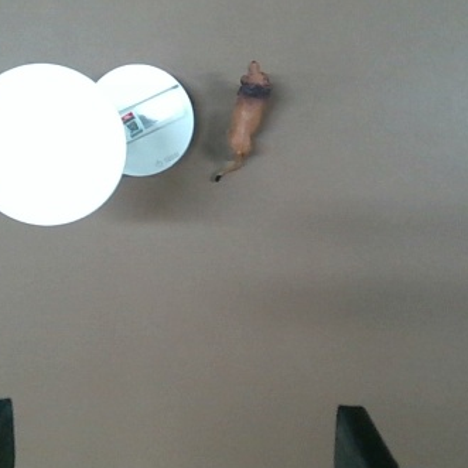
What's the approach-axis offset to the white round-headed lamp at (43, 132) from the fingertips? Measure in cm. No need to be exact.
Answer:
25 cm
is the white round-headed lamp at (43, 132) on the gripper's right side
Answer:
no
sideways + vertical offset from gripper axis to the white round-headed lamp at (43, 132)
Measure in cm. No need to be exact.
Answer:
left 11 cm, then up 11 cm
